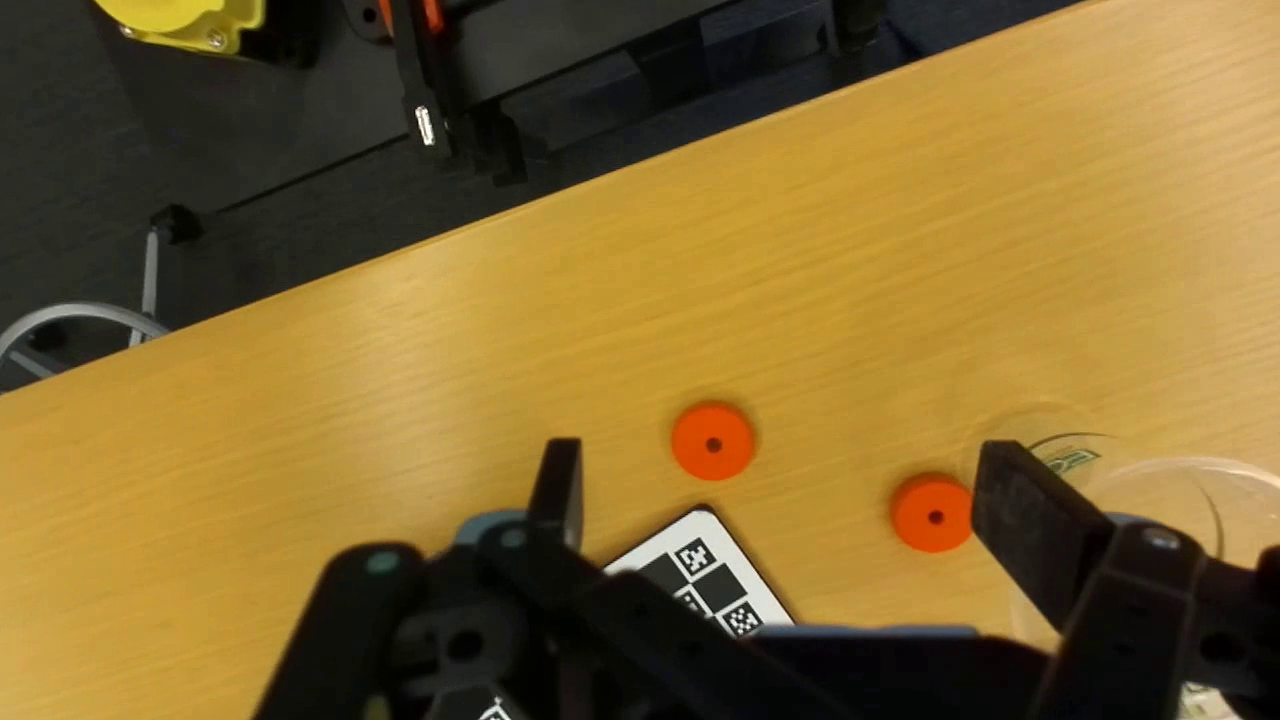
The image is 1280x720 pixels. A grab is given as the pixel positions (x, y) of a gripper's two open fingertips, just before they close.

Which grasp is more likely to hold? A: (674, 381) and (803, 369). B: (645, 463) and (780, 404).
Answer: B

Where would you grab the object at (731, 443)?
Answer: [[647, 430], [776, 445]]

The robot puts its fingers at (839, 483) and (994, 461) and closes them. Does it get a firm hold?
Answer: No

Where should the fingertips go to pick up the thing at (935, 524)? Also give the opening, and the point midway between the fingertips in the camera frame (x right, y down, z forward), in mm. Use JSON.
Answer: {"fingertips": [[870, 533], [979, 483]], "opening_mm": 54, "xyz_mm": [129, 67, 338]}

